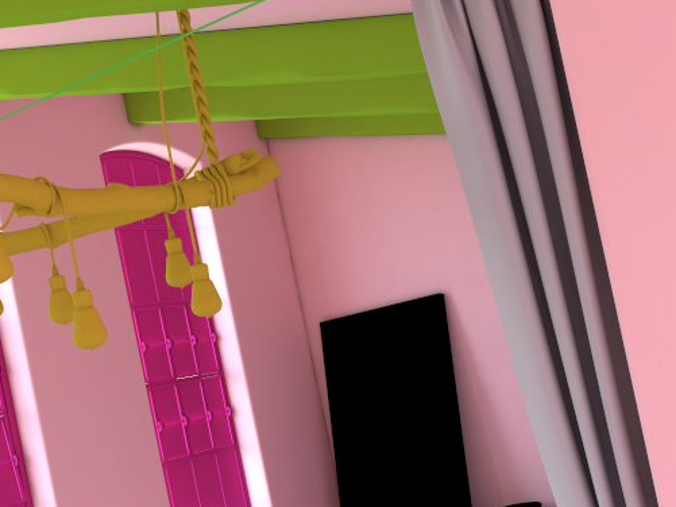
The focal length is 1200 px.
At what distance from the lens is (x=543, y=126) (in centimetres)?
297

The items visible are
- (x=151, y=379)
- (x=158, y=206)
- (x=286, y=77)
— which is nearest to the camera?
(x=158, y=206)

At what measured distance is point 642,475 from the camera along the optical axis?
3022 millimetres

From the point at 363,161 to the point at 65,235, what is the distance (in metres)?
5.93

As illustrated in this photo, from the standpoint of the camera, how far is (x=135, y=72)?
6466mm

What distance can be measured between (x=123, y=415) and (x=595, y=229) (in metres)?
5.50

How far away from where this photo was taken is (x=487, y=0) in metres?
3.01

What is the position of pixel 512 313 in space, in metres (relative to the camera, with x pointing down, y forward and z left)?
(0.15, 3.07, -0.44)

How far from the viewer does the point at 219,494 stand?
29.7ft

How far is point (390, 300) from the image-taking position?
32.4ft

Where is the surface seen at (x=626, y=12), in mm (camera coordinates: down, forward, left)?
(-539, 2808, -648)

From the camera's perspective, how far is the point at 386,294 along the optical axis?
9892mm

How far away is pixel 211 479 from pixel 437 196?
287cm

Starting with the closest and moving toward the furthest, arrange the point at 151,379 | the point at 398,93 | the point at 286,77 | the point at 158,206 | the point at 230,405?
the point at 158,206
the point at 286,77
the point at 398,93
the point at 151,379
the point at 230,405

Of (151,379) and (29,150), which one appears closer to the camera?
(29,150)

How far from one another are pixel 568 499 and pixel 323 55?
3.36 meters

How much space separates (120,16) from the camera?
5.80 m

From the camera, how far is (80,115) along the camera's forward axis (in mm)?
8363

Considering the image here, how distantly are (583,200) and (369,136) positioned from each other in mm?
6946

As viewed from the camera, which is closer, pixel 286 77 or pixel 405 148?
pixel 286 77

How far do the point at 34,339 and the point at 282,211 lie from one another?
3385mm

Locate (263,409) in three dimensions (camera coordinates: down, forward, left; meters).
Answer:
(1.24, 9.45, 0.59)
